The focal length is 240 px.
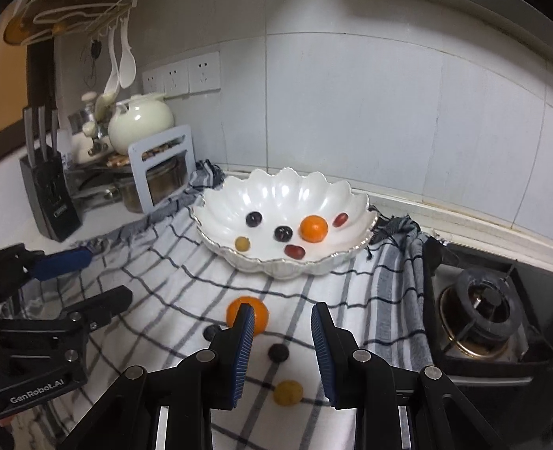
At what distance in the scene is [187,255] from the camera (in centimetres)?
36.9

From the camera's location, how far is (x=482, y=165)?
1.112ft

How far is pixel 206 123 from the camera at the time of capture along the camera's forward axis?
0.520 meters

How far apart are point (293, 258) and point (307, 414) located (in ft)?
0.705

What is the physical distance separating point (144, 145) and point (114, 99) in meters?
0.141

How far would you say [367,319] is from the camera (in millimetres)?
254

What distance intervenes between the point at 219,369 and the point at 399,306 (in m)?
0.262

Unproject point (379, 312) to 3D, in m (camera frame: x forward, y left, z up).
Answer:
(0.253, -0.121, -0.100)

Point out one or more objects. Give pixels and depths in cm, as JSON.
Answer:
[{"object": "checked cloth", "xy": [185, 289], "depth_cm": 30.8}]

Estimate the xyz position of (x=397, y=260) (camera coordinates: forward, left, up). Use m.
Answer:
(0.342, -0.189, -0.052)

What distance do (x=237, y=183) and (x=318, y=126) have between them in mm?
191

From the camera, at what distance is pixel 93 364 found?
19.3 centimetres

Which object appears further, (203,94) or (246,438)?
(203,94)

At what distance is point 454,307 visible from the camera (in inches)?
8.84

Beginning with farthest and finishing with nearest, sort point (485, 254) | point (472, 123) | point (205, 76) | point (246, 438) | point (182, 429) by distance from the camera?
1. point (205, 76)
2. point (485, 254)
3. point (472, 123)
4. point (246, 438)
5. point (182, 429)

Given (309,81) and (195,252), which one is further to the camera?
(309,81)

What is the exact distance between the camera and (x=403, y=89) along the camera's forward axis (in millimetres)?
341

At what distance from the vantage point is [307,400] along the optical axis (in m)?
0.185
